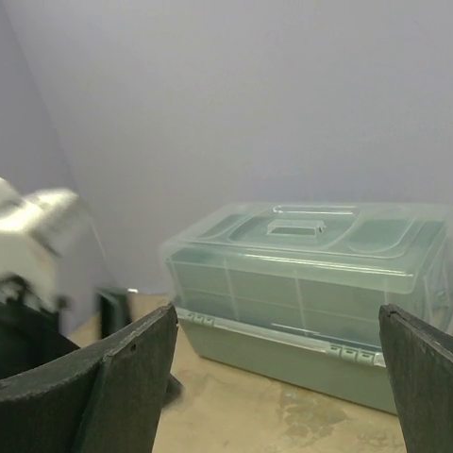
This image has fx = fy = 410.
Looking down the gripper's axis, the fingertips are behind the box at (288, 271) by 22.1 cm.
